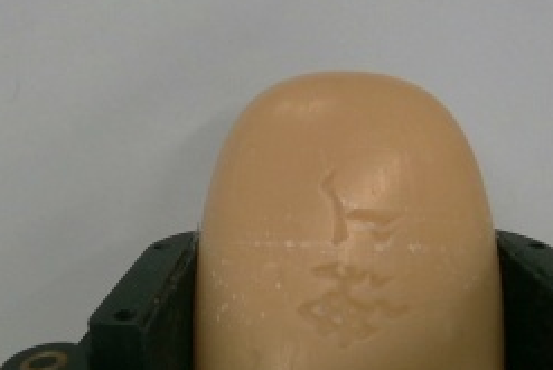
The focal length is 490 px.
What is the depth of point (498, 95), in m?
0.143
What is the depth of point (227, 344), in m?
0.078
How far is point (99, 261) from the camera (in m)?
0.125
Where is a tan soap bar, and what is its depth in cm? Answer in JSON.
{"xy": [348, 294], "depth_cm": 7.6}
